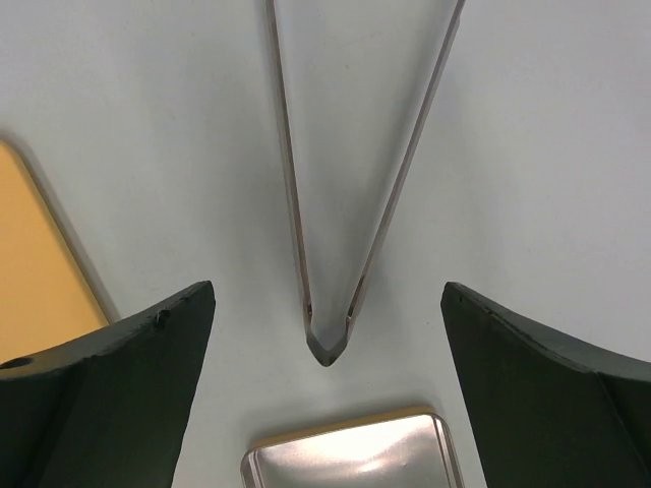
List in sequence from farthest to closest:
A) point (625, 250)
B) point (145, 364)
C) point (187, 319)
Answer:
1. point (625, 250)
2. point (187, 319)
3. point (145, 364)

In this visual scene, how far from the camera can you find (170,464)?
0.112 meters

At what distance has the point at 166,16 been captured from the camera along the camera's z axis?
0.222 m

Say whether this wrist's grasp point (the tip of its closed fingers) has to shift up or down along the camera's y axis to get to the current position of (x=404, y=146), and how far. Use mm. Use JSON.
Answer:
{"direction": "up", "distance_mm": 72}

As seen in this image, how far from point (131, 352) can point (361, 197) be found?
154 millimetres

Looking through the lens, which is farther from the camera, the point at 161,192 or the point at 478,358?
the point at 161,192

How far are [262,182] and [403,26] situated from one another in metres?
0.115

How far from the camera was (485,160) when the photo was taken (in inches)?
8.57

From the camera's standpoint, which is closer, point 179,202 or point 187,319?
point 187,319

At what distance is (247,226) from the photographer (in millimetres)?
226

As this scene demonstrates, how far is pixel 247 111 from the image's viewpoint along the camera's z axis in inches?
8.76

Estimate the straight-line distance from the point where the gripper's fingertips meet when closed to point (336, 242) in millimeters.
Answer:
77

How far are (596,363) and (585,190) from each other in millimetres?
173

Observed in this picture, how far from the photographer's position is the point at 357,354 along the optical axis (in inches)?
8.89

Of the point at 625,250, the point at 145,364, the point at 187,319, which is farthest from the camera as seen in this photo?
the point at 625,250

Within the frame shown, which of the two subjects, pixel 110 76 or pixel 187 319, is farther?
pixel 110 76

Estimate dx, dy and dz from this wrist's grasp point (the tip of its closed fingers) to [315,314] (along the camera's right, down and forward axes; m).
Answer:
(-0.007, 0.022, 0.077)

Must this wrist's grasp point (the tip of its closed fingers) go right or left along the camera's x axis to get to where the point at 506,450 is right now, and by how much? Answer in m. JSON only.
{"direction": "right", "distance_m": 0.045}

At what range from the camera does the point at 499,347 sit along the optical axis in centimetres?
10.0

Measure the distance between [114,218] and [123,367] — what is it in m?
0.168

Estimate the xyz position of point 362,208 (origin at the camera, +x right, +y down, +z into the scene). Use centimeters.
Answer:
(1.8, -2.1, 22.2)

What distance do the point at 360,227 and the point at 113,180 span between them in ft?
0.476

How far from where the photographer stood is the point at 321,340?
227mm

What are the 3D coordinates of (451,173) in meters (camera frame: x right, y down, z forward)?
(0.067, -0.041, 0.219)

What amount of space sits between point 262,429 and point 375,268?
11.5 cm

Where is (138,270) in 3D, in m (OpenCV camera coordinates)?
(-0.111, 0.014, 0.230)

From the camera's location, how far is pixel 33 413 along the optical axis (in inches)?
2.40
